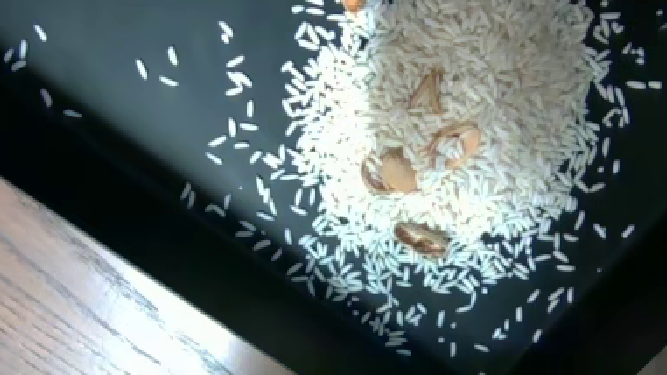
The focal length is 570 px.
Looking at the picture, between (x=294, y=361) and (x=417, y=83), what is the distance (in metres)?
0.103

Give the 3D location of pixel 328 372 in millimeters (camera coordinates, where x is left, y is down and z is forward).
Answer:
(2, 64, 194)

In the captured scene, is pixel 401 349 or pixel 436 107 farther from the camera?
pixel 401 349

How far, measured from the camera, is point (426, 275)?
0.217 metres

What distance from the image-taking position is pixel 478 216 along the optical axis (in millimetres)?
209

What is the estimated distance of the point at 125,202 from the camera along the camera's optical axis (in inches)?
7.87

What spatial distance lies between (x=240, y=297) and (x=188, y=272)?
0.020 meters

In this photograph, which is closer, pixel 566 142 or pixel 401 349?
pixel 566 142

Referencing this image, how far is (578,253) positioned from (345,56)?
0.115 m

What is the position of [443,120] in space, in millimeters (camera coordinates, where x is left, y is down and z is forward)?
(-39, -23, 199)

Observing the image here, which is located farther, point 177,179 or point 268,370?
point 268,370

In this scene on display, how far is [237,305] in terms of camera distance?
192 mm

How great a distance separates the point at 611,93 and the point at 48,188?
0.190 meters

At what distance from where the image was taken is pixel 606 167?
8.05 inches

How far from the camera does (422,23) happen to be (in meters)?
0.193

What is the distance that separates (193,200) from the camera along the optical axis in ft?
0.698

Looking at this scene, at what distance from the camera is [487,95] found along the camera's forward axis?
0.197m

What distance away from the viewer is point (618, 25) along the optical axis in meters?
0.193

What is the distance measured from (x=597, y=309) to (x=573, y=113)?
7.6 cm

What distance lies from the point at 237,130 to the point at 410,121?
0.061 m

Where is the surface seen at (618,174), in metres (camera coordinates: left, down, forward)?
(-0.105, -0.005, 0.205)
